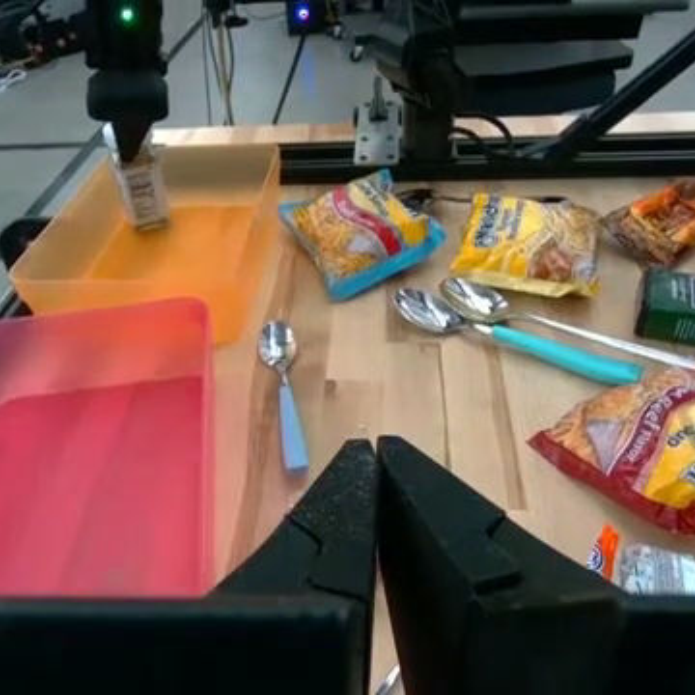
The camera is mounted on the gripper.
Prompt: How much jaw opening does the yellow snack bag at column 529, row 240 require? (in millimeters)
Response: 109

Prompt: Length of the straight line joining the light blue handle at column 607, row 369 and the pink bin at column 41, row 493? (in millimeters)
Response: 397

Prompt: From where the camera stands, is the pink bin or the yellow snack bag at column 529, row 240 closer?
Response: pink bin

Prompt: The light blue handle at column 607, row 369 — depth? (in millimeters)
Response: 440

